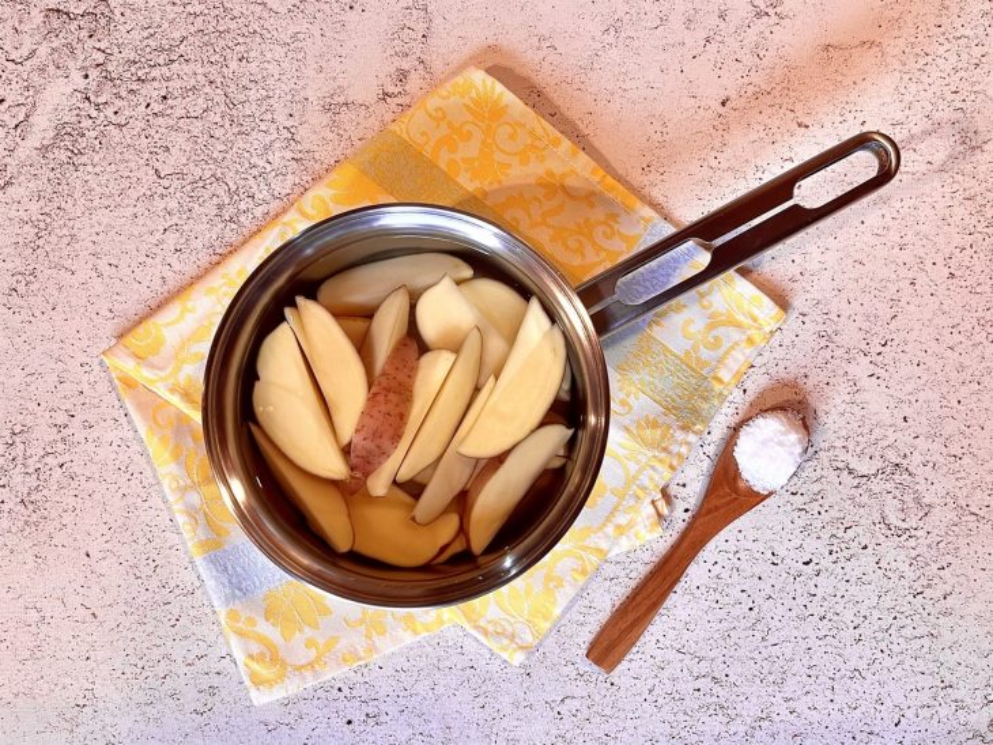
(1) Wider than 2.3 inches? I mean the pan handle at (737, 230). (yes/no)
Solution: no
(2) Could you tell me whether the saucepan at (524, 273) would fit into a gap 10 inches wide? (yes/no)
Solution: yes
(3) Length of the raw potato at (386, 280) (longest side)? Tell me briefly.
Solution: Estimated 2.7 inches.
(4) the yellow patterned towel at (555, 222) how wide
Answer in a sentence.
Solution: It's about 9.0 inches across.
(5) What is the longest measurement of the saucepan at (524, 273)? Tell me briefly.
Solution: Looks like 13.2 inches.
